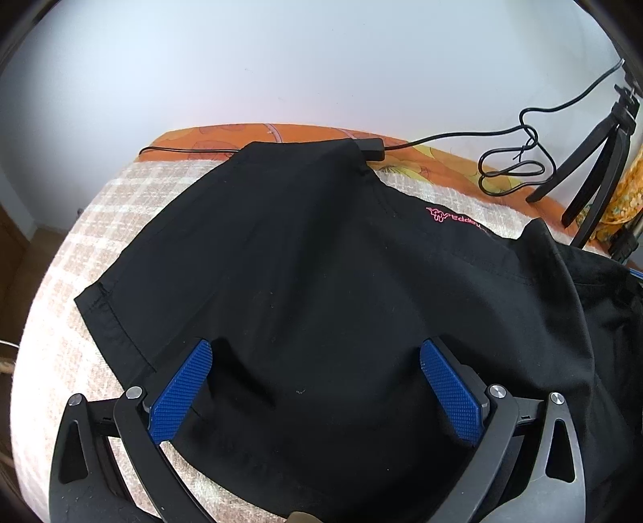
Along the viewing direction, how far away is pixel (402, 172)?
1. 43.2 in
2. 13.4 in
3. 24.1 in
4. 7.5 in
4
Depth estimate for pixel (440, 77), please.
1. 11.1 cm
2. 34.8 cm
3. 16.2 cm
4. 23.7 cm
3
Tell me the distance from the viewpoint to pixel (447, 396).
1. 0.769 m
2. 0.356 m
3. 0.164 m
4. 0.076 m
4
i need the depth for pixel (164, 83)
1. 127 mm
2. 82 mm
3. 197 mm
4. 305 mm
3
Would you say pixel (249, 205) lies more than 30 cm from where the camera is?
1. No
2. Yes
1
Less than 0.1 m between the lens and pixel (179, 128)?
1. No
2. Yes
1
